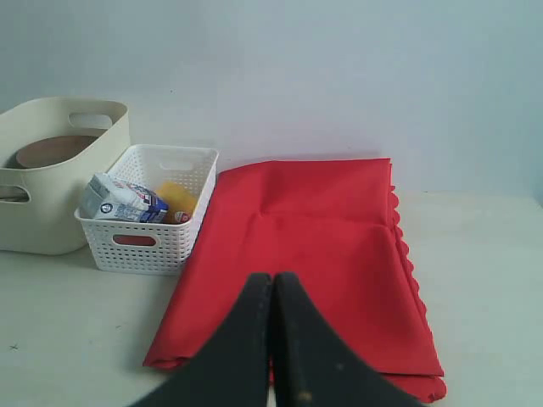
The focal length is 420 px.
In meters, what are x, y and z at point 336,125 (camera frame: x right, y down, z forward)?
(0.112, -0.102, 0.701)

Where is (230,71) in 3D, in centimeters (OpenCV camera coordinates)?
(-6.2, -18.3, 66.5)

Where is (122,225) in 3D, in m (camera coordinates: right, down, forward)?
(-0.178, 0.048, 0.508)

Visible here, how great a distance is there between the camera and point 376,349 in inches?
17.43

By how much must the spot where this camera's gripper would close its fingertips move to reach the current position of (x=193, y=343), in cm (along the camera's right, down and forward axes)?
(-7.9, 12.8, 31.2)

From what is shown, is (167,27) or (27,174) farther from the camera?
(167,27)

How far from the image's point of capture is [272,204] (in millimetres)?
666

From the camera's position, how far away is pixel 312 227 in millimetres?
632

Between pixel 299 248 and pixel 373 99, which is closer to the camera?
pixel 299 248

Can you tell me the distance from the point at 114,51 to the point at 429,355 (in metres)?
0.61

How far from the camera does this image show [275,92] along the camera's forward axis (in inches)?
26.70

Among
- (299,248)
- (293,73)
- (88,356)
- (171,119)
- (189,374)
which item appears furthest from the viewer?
(171,119)

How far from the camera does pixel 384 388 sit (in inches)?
2.57

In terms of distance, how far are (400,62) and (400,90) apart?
4.4 centimetres

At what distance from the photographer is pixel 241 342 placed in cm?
8.0

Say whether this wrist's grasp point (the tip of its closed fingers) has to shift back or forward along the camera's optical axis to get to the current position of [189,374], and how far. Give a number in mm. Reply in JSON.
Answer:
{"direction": "back", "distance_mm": 51}

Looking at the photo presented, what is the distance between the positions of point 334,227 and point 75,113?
48.0 centimetres

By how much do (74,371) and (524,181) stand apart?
0.74 metres

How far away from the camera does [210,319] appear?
461mm

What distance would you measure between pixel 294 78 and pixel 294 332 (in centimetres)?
61.4

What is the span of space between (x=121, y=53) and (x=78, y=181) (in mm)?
238

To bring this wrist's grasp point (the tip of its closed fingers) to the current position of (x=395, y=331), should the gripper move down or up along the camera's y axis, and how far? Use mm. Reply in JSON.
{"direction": "down", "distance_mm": 125}

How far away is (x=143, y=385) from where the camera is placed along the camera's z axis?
41.9 cm

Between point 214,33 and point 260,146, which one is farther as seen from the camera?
point 260,146

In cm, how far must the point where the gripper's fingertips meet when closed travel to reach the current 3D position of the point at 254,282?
1.6

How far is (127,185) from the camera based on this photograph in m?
0.55

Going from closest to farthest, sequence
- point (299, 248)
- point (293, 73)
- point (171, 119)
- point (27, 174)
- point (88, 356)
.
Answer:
point (88, 356), point (27, 174), point (299, 248), point (293, 73), point (171, 119)
